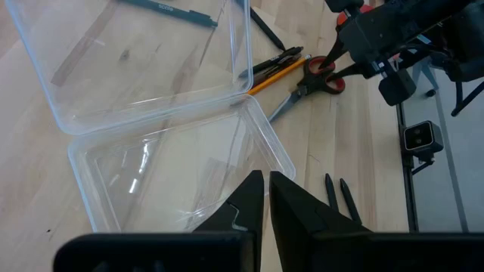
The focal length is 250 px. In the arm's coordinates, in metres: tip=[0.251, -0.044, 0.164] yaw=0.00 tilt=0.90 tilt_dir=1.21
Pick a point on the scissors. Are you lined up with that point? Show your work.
Scissors: pixel (314, 82)
Going straight down, the gripper lands at: (187, 226)
Gap right in the picture ≈ 0.167 m
Gap up in the picture ≈ 0.216 m
Picture right, in the arm's axes = (cos(yaw), sin(yaw)) = (cos(0.00), sin(0.00)) = (1.000, 0.000)
Picture up, in the arm's axes = (-sin(yaw), cos(yaw)) = (0.000, 1.000)
Move = gap right · picture right + gap up · picture up = 0.167 · (1.000, 0.000) + 0.216 · (0.000, 1.000) = (0.167, 0.216) m
Target = tip + move = (0.251, -0.044) + (0.167, 0.216) = (0.418, 0.172) m
Distance to move = √(0.167² + 0.216²) = 0.273 m
Lined up (within 0.02 m)? 0.273 ≥ 0.02, so no
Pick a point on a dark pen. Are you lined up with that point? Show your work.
Dark pen: pixel (199, 18)
Going straight down, the gripper lands at: (187, 226)
Gap right in the picture ≈ -0.017 m, ignoring height (the point only appears right of the landing spot because of the viewpoint)
Gap up in the picture ≈ 0.282 m
Picture right, in the arm's axes = (cos(yaw), sin(yaw)) = (cos(0.00), sin(0.00)) = (1.000, 0.000)
Picture up, in the arm's axes = (-sin(yaw), cos(yaw)) = (0.000, 1.000)
Move = gap right · picture right + gap up · picture up = -0.017 · (1.000, 0.000) + 0.282 · (0.000, 1.000) = (-0.017, 0.282) m
Target = tip + move = (0.251, -0.044) + (-0.017, 0.282) = (0.234, 0.238) m
Distance to move = √((-0.017)² + 0.282²) = 0.283 m
Lined up (within 0.02 m)? 0.283 ≥ 0.02, so no
